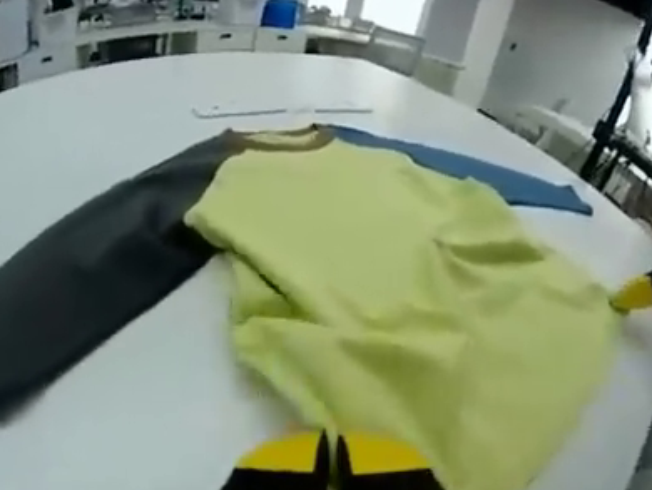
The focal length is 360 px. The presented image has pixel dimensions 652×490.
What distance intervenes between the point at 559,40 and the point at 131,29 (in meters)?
5.094

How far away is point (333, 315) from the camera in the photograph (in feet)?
0.596

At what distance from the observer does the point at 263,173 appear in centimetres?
32.0

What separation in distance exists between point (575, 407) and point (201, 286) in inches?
10.30

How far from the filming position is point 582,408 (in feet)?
0.577

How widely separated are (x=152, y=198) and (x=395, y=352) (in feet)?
0.729

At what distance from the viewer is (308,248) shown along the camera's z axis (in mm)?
240

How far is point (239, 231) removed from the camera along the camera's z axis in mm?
231

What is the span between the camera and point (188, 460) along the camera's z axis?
0.124 meters

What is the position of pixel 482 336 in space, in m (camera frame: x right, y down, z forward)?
(0.104, 0.059, 0.212)

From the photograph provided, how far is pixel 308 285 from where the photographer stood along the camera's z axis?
0.660 feet

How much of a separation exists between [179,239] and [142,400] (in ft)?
0.383

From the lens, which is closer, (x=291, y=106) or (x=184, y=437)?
(x=184, y=437)

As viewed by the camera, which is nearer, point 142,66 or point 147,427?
point 147,427

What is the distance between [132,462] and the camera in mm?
116

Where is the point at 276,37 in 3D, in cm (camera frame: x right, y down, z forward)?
(-34.6, -149.0, 219.6)

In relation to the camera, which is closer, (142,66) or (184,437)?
(184,437)
